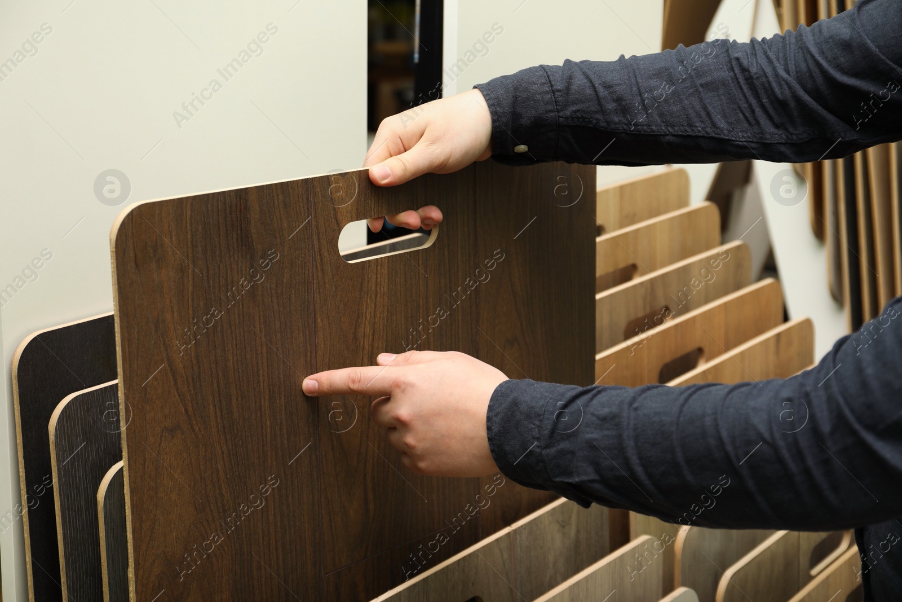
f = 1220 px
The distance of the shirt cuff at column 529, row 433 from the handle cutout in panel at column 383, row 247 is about 381 mm.
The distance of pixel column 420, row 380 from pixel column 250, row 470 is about 156 mm.
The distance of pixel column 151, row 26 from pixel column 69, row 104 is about 118 mm.
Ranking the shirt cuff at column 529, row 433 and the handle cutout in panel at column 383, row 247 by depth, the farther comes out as the handle cutout in panel.
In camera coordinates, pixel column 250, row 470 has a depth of 986 mm.
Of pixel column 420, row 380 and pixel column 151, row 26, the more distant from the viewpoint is pixel column 151, row 26.
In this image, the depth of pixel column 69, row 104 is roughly 1146 mm.
